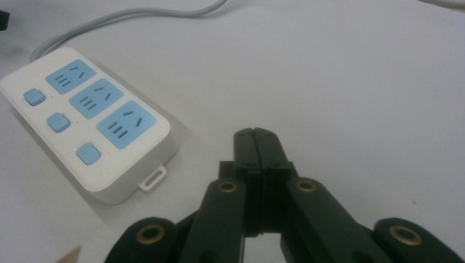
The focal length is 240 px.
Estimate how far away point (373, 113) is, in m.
0.210
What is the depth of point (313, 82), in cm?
23.3
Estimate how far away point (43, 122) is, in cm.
18.0
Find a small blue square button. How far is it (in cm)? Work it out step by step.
Location: (58, 122)
Opposite edges: (52, 128), (64, 116)
Size in the image = √((64 - 52)² + (128 - 116)²) = 17 px
Real size ≈ 1.2 cm
Depth = focal length × real size / size in the image = 240 × 1.2 / 17 = 16.9 cm
